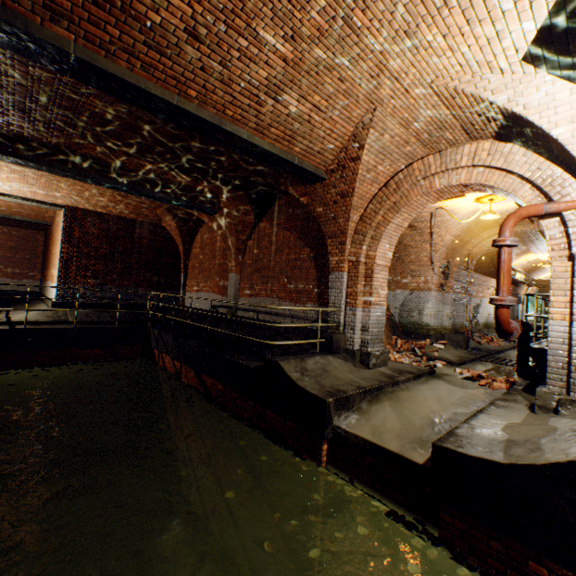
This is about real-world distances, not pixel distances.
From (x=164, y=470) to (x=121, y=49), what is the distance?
35.0 ft

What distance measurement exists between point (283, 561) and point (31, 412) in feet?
29.1

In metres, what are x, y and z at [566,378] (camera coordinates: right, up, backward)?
(4.24, -1.37, -4.48)

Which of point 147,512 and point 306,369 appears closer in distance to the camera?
point 306,369

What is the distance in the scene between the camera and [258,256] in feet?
34.2

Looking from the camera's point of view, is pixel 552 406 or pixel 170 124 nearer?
pixel 552 406

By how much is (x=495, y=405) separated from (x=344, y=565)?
3618 millimetres

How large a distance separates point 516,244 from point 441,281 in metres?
6.97

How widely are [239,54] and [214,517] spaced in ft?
30.5

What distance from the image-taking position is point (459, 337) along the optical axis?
11.3 m

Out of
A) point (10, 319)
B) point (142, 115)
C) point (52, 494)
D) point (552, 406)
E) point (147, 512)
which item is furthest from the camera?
point (10, 319)

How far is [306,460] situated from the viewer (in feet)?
16.6

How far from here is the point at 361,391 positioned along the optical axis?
5.49 meters

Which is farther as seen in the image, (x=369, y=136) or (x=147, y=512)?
(x=147, y=512)

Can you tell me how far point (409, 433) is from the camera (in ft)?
14.7

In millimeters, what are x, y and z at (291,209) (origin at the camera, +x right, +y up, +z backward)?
(106, 2472, -9319)

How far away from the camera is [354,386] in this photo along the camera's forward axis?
5636 millimetres

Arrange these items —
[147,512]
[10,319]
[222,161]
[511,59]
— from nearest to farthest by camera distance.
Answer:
[511,59] → [222,161] → [147,512] → [10,319]

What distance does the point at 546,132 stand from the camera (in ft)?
13.6

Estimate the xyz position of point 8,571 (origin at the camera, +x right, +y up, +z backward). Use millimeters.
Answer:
(-6415, -6521, -6941)

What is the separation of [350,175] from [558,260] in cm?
396

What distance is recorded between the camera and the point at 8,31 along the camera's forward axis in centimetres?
333

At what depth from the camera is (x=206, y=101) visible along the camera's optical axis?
15.0 feet
